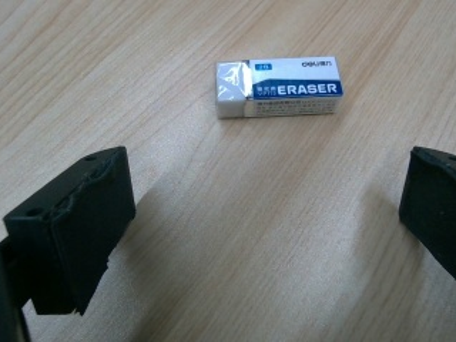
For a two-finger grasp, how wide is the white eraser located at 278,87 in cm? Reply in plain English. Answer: About 2.0 cm.
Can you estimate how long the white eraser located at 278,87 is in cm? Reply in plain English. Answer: Estimated 4.2 cm.
